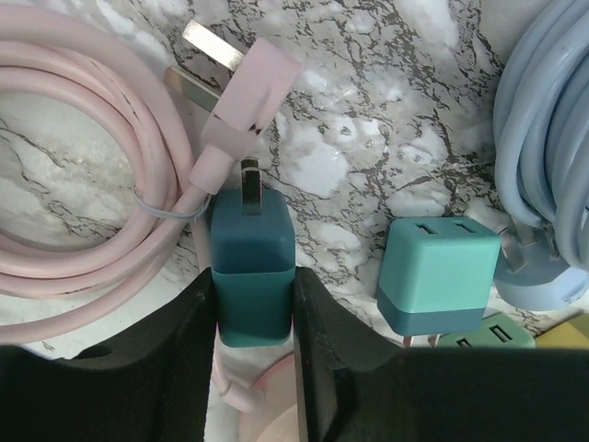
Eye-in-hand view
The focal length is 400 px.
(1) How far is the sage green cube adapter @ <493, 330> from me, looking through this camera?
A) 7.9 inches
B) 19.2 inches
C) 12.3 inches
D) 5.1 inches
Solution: A
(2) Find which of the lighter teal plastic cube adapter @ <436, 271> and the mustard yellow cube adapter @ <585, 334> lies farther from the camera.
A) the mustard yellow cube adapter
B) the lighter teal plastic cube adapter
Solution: A
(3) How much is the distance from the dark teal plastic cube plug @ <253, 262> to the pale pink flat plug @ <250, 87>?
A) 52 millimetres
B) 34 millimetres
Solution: A
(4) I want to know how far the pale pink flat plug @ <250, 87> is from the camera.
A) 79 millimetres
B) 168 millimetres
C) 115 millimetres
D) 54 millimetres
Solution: C
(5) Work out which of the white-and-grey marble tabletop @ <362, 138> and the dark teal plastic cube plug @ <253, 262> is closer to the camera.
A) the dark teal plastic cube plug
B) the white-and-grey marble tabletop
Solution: A
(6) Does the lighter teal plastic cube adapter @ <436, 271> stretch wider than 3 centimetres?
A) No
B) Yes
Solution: B
